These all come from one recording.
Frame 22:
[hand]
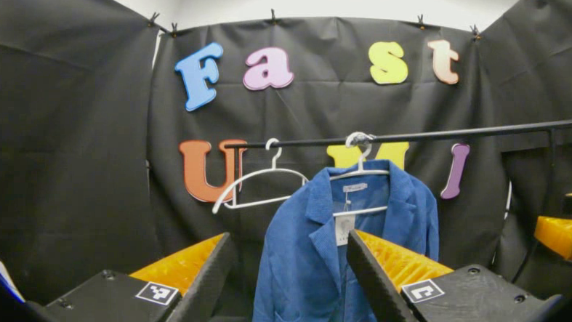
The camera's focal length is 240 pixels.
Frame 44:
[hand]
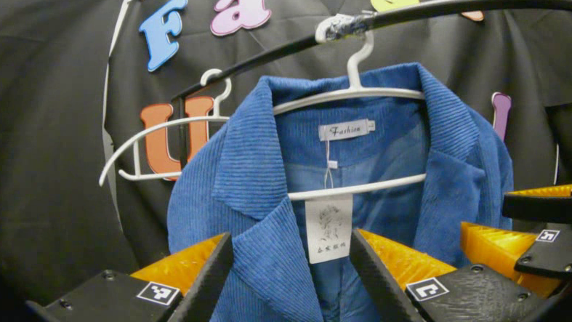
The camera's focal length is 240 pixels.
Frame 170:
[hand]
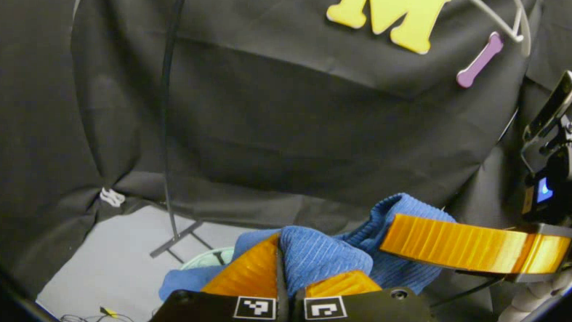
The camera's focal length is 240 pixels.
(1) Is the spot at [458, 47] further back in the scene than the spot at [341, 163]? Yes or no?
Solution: No.
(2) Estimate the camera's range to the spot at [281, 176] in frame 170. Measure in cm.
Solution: 93.1
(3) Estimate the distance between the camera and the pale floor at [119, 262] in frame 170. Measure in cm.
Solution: 73.6
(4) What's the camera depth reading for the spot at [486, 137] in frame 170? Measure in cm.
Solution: 66.6
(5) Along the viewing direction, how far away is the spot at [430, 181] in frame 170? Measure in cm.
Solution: 87.2
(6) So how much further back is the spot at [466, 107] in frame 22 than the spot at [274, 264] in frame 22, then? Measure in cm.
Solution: 31.0
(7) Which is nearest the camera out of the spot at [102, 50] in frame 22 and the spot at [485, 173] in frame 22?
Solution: spot at [102, 50] in frame 22
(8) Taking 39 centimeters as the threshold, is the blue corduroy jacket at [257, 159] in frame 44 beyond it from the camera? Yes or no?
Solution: No.
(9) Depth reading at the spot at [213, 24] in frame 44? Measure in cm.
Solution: 63.6
